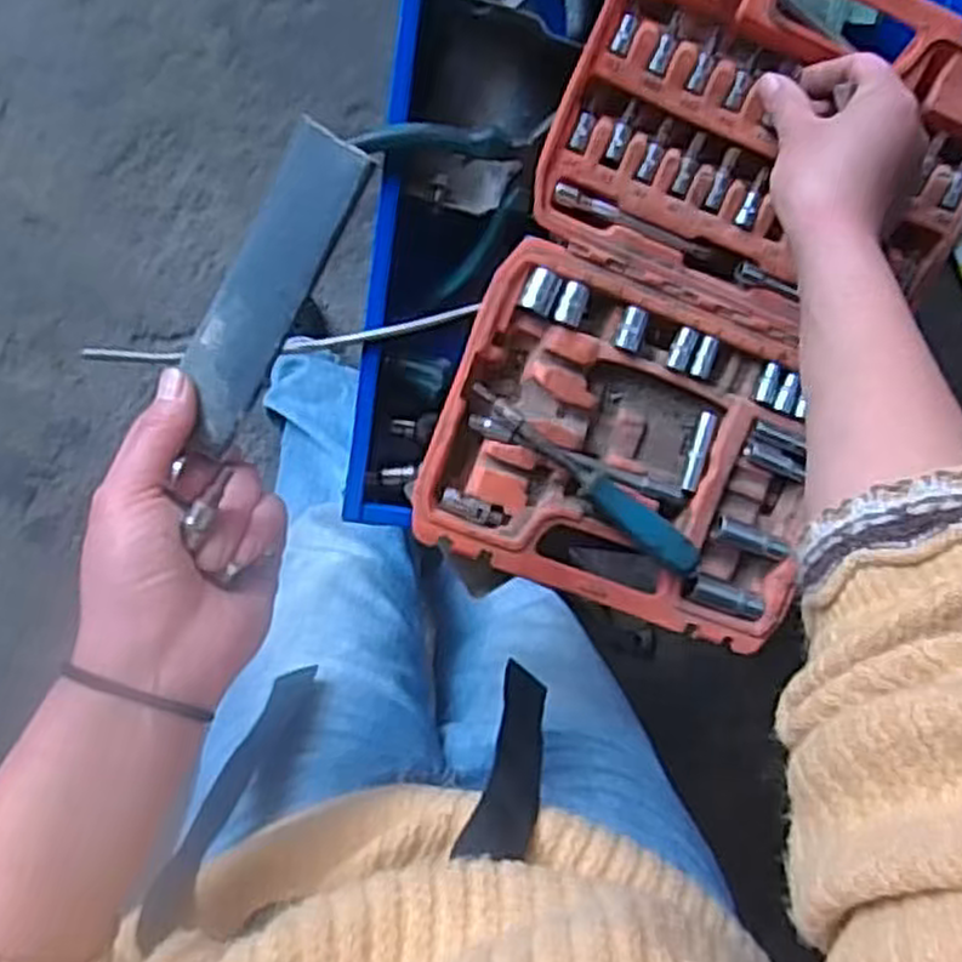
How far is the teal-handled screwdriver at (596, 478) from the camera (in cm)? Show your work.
Edges: (474, 388), (697, 570)
True span parallel to the image plane: about 17.1 cm
Span in the image = sqrt((697 - 474)^2 + (570 - 388)^2) = 288 px
Focal length: about 920 px
Depth = focal length * true span / span in the image = 920 * 17.1 / 288 = 54.6 cm
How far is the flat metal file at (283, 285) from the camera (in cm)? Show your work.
Edges: (344, 139), (192, 445)
True span parallel to the image plane: about 14.1 cm
Span in the image = sqrt((344 - 192)^2 + (445 - 139)^2) = 342 px
Depth = focal length * true span / span in the image = 920 * 14.1 / 342 = 37.9 cm
